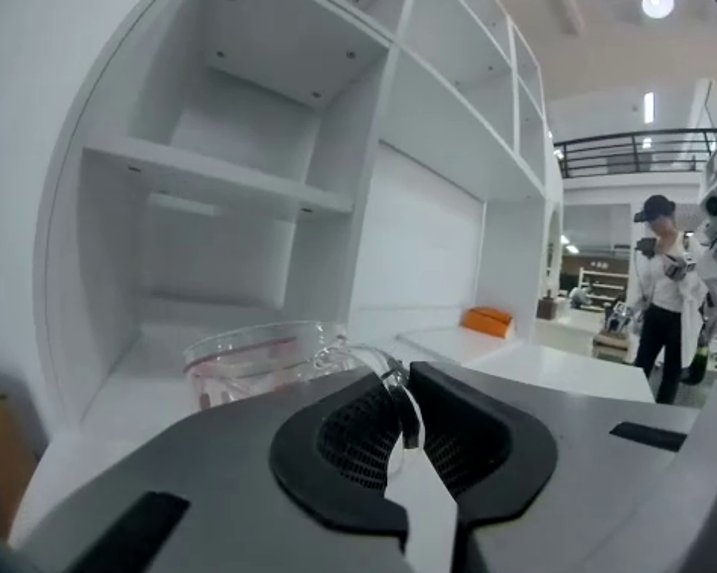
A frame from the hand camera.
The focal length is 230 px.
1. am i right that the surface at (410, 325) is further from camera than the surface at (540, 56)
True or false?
false
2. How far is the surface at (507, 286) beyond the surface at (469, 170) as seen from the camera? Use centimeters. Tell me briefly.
Around 16.5 centimeters deeper.
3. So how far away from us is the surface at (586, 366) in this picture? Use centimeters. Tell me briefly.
41.5 centimeters, roughly.
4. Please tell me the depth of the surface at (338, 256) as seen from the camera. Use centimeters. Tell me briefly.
Around 25.5 centimeters.
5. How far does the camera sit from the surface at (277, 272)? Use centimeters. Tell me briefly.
43.6 centimeters from the camera.
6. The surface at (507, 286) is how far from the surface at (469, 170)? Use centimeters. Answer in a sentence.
I get 43.5 centimeters.
